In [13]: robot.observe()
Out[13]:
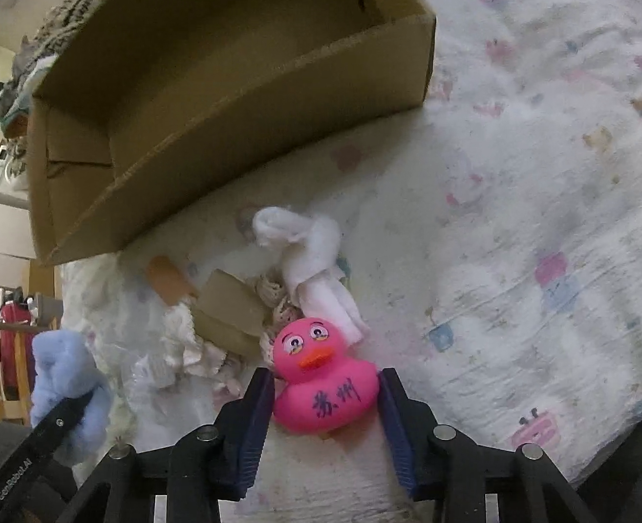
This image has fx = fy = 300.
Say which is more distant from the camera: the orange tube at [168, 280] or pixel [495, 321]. Of the orange tube at [168, 280] and pixel [495, 321], the one farther from the camera is the orange tube at [168, 280].
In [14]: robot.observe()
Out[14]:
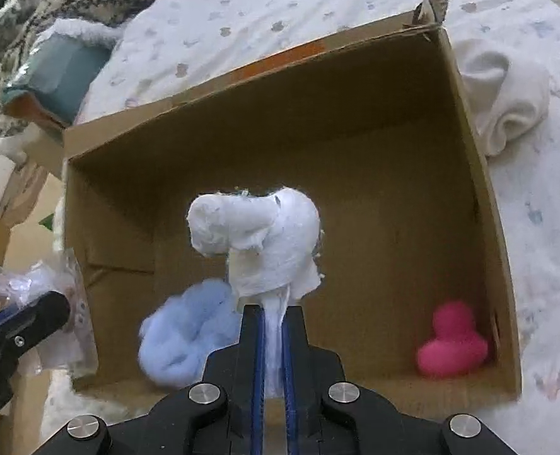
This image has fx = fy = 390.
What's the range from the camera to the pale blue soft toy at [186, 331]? The pale blue soft toy at [186, 331] appears at a camera distance of 0.256 m.
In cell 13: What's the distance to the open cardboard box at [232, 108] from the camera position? The distance from the camera to the open cardboard box at [232, 108] is 0.105 m.
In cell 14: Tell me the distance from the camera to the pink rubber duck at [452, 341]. From where the picture was taken, the pink rubber duck at [452, 341] is about 0.197 m away.
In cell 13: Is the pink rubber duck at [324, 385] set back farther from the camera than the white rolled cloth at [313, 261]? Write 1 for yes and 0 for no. 0
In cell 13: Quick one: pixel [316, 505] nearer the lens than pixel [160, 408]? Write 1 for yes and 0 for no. 1
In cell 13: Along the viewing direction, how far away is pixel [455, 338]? Pixel [455, 338] appears at a camera distance of 0.110 m.
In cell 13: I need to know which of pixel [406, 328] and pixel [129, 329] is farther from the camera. For pixel [406, 328] versus pixel [129, 329], the deeper object is pixel [129, 329].
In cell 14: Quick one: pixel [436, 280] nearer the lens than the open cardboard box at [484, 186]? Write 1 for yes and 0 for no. 0
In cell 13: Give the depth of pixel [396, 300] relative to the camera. From the look of it, pixel [396, 300] is 0.131 m from the camera.
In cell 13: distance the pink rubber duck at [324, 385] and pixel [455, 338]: The real-world distance between the pink rubber duck at [324, 385] and pixel [455, 338] is approximately 0.057 m.
